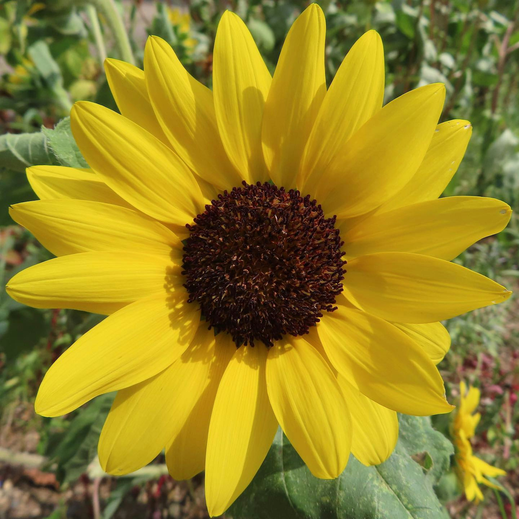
Q: In the real world, how wide is the elongated yellow petal @ (294, 97), in cm? Leave out the unit.
A: 1.2
Q: What's the depth of the green leaf @ (50, 72) in this frame, in cm? Leave out the unit.
A: 27.9
Q: How long would the elongated yellow petal @ (294, 97) be if I held it up to a ruler, in cm? Leave out the unit.
A: 4.3
